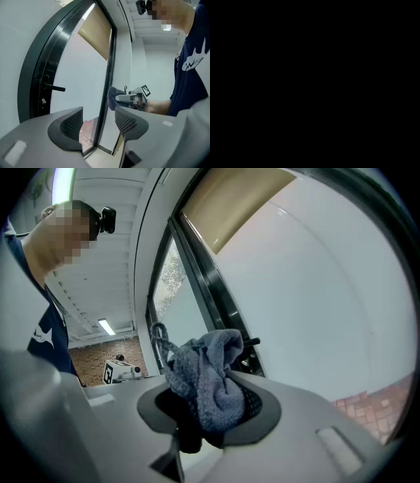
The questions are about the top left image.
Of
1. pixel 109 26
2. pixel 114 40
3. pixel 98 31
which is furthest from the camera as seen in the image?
pixel 114 40

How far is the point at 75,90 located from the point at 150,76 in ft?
5.200

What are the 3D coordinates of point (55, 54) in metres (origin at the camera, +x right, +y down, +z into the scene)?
(-0.299, -0.181, 0.258)

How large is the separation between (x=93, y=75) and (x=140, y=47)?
5.393 ft

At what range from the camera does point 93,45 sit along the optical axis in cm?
57.5

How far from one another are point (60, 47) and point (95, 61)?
1.354 feet

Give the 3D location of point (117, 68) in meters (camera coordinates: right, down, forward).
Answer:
(0.217, -0.274, 1.004)

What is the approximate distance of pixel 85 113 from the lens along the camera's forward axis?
57.9 centimetres

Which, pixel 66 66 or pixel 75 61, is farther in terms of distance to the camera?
pixel 75 61

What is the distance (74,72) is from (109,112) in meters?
0.802

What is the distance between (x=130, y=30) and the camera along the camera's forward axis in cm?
112.8

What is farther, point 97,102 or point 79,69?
point 97,102

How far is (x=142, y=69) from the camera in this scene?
131.2 centimetres

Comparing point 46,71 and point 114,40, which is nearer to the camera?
point 46,71

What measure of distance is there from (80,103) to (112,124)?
0.710 metres

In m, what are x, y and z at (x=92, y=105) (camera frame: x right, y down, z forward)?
(-0.147, 0.269, 0.694)

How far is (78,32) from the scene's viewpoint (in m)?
0.381

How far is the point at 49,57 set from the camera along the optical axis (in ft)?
0.731

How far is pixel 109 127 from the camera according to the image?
2.910ft

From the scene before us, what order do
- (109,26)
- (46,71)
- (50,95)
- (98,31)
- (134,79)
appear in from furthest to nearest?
(134,79) → (109,26) → (98,31) → (50,95) → (46,71)

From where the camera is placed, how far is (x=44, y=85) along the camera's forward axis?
0.213 metres

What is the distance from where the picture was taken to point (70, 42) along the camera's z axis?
351mm

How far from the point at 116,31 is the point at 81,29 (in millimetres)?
1106
